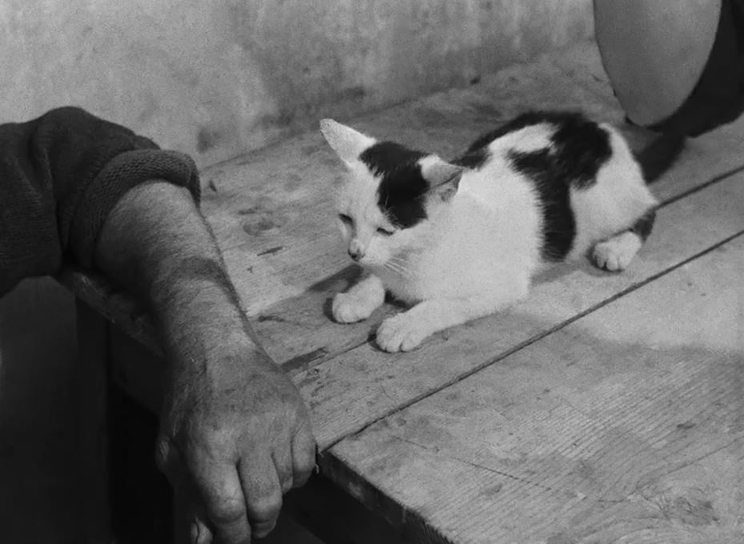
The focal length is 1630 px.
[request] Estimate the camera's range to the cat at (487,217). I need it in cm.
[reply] The scene depth at the cat at (487,217) is 146 cm.
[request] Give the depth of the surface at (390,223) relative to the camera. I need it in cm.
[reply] The camera sees the surface at (390,223) at a depth of 138 cm.
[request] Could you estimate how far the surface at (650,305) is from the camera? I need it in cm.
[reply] From the look of it, the surface at (650,305) is 146 cm from the camera.
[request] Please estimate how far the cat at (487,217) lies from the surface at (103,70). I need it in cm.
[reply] The 3D distance between the cat at (487,217) and the surface at (103,70) comes to 42 cm.
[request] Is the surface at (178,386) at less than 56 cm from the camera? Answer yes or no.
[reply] No.
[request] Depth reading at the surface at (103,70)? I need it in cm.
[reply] The image puts the surface at (103,70) at a depth of 159 cm.
